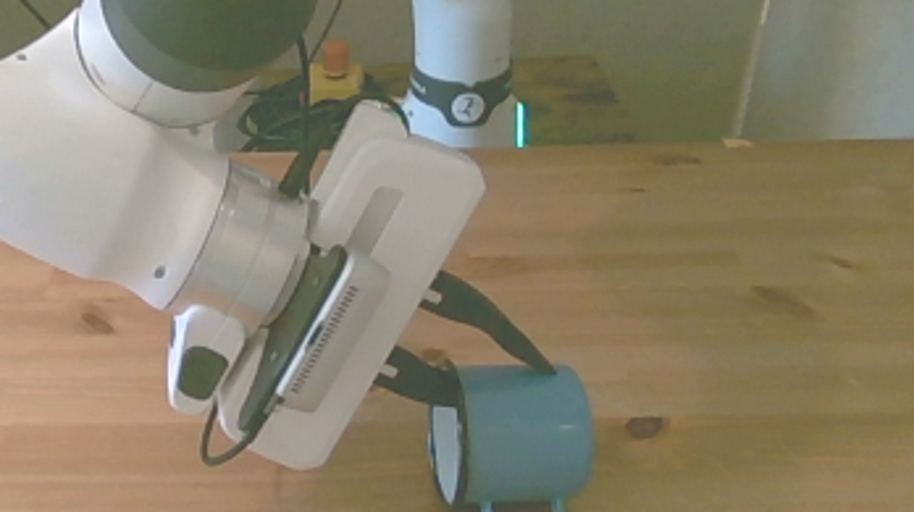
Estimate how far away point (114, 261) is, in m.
0.505
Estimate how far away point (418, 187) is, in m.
0.532
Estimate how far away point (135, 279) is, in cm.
51.6
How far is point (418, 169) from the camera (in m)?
0.529
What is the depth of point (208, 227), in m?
0.514
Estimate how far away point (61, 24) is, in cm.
53.6
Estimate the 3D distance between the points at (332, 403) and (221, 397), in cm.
6.2
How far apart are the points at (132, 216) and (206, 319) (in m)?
0.066
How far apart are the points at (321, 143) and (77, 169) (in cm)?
12.5
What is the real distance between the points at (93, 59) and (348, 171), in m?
0.139
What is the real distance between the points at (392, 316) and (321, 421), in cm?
7.3
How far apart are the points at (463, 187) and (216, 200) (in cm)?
12.8
